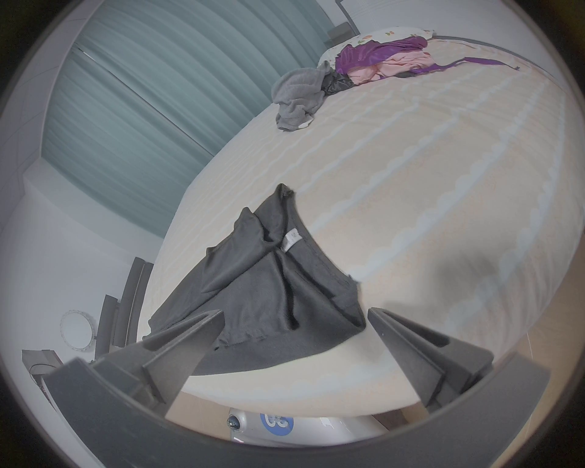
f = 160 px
From the look of it, the spot at (210,171) is 86 centimetres from the camera.
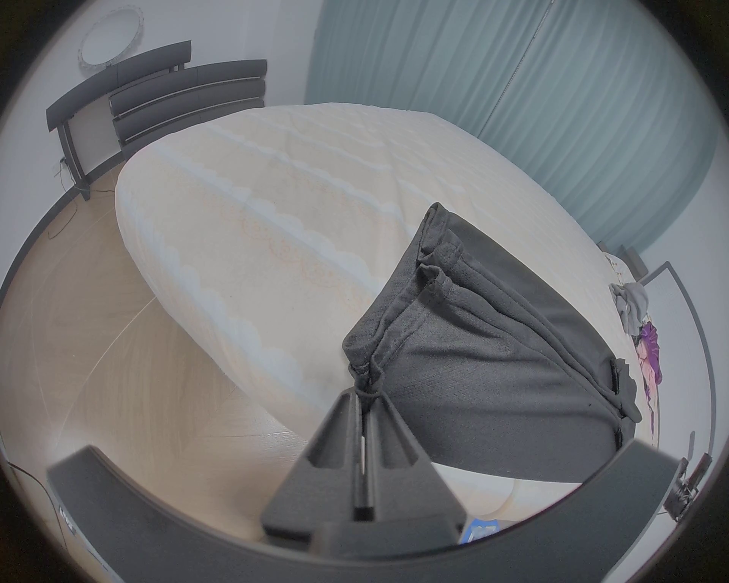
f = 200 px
From the look of it, the spot at (268,389) is 10 centimetres from the camera.
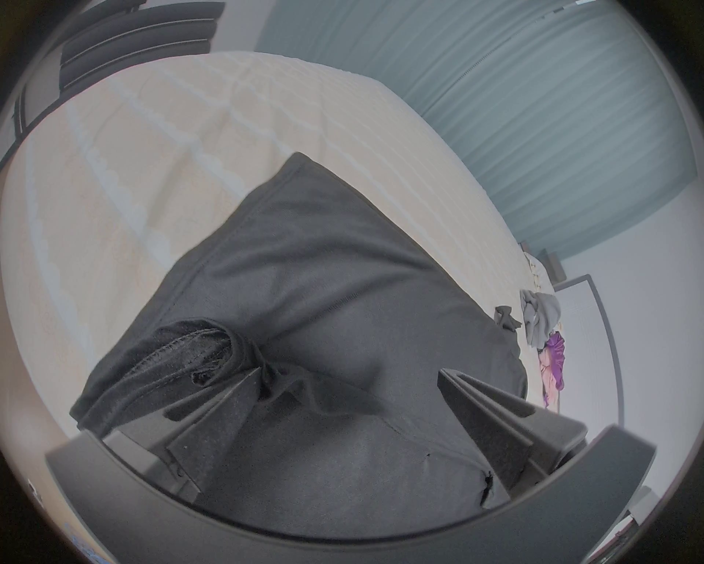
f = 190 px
From the look of it, the spot at (255,210) is 13 centimetres from the camera.
